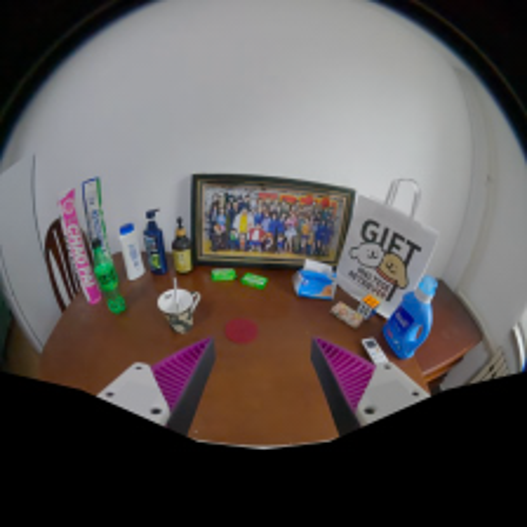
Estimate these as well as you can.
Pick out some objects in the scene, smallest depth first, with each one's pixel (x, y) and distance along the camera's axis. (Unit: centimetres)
- green plastic bottle: [107, 276]; 44.1 cm
- blue detergent bottle: [410, 325]; 44.2 cm
- white remote control: [370, 344]; 51.0 cm
- white patterned mug: [177, 309]; 52.1 cm
- red round coaster: [241, 330]; 54.5 cm
- white gift bag: [387, 252]; 56.9 cm
- white bottle with blue cap: [132, 259]; 63.7 cm
- dark blue pump bottle: [154, 243]; 64.0 cm
- blue tissue pack: [307, 283]; 67.5 cm
- green small box: [252, 281]; 71.1 cm
- green small box: [219, 274]; 72.3 cm
- framed group photo: [274, 222]; 75.9 cm

